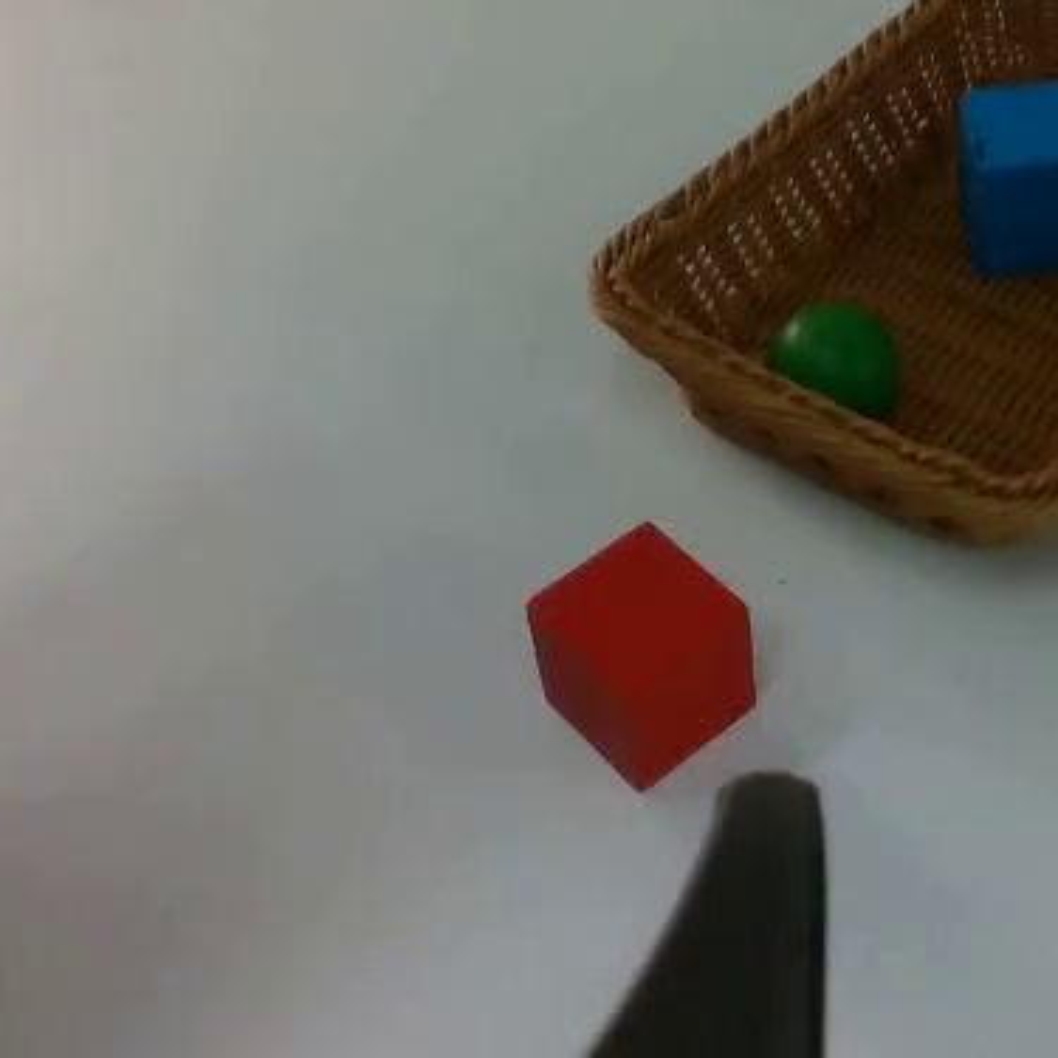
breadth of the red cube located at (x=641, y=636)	6.4 cm.
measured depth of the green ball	56.5 cm.
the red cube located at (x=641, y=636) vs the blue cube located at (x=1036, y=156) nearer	The red cube.
